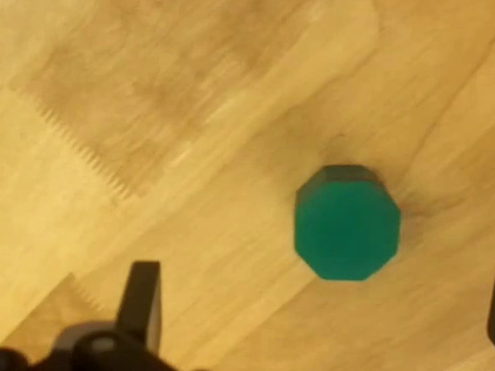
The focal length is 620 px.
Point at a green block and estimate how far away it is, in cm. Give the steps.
Position in the image: (347, 215)
Endpoints: (295, 223), (400, 223)
Apparent span = 400 − 295 = 105 px
Real span ≈ 3.6 cm
Depth = focal length × real span / apparent span = 620 × 3.6 / 105 = 21.3 cm
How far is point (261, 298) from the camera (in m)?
0.274
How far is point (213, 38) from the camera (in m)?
0.251
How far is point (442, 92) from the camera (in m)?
0.241
